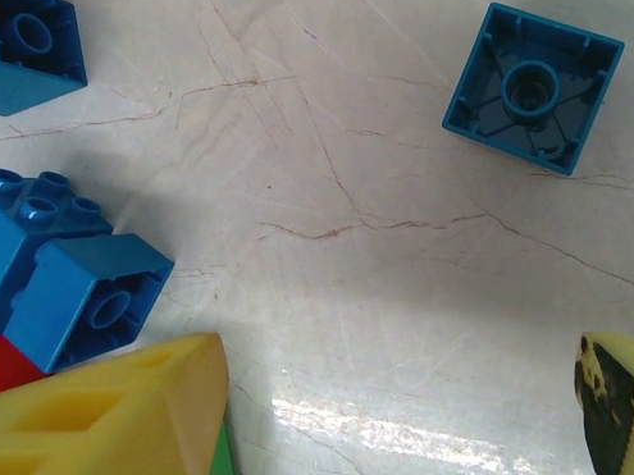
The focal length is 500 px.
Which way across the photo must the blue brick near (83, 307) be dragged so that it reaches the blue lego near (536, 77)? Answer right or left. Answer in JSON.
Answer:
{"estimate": "right"}
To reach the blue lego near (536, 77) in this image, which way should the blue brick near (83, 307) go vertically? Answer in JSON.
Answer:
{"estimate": "up"}
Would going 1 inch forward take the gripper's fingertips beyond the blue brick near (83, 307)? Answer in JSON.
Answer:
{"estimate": false}
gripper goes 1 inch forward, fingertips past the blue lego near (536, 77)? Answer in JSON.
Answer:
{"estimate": false}
